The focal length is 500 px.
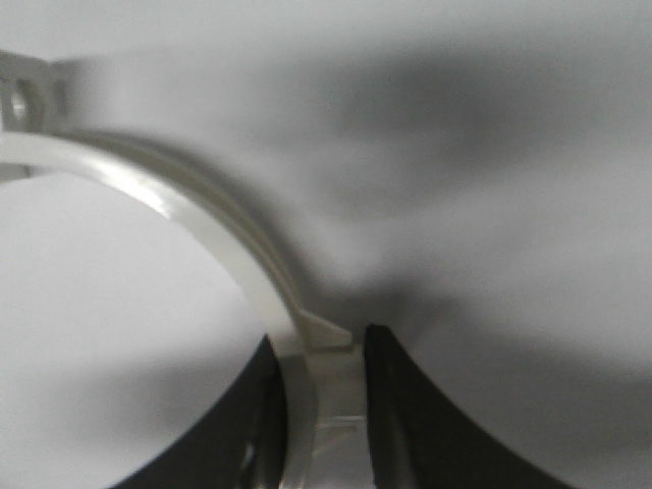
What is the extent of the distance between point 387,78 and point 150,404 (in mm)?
98

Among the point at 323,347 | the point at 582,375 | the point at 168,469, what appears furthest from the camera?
the point at 582,375

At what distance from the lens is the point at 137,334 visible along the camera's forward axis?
0.124 m

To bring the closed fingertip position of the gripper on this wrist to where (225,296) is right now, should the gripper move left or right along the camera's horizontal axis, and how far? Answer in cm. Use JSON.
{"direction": "left", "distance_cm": 2.7}

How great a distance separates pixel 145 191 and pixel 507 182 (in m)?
0.079

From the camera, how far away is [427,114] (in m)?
0.114

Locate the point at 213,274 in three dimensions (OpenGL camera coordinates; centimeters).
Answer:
(-2.6, -1.0, -12.1)

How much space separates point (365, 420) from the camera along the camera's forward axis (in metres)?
0.079

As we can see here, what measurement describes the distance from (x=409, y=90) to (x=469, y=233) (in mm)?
36

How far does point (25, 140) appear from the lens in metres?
0.094

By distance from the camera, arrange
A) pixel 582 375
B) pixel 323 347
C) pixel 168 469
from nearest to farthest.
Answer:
pixel 168 469
pixel 323 347
pixel 582 375

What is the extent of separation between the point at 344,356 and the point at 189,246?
1.79 inches

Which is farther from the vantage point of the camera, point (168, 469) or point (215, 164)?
point (215, 164)

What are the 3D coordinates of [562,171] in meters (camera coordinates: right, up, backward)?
(0.055, 0.014, -0.116)

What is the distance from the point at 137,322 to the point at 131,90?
0.180ft

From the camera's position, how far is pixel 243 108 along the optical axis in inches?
4.50

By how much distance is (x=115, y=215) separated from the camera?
0.118 m

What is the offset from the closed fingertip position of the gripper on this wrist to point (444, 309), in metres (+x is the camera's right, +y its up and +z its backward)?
(0.026, 0.013, -0.005)

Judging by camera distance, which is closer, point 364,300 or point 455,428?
point 455,428

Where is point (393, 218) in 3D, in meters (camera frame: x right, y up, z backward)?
(0.017, 0.003, -0.118)

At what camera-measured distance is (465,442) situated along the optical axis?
2.75 inches

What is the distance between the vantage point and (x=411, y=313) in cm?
12.2

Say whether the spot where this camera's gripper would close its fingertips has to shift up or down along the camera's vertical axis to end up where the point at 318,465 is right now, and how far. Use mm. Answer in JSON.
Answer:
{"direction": "down", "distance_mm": 26}

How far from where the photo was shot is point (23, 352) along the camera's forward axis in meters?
0.125

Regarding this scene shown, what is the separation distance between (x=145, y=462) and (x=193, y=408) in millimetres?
19

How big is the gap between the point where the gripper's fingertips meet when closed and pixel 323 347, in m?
0.016

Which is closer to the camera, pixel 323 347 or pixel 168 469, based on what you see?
pixel 168 469
